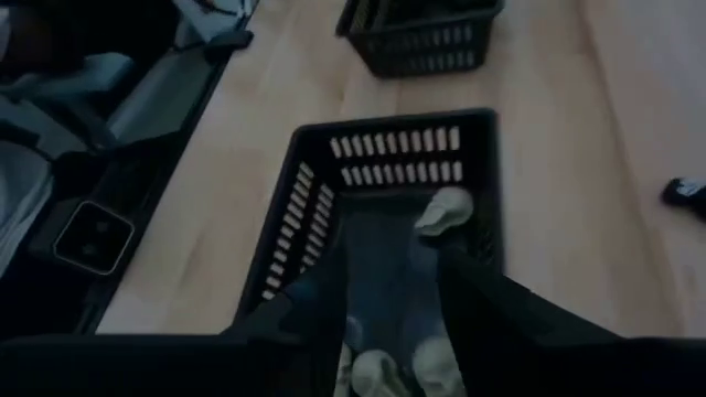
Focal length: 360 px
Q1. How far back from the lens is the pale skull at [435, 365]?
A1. 14.8 cm

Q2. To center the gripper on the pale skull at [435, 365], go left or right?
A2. right

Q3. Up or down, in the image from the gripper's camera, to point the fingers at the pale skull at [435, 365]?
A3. down

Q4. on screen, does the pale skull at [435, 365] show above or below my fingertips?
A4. below

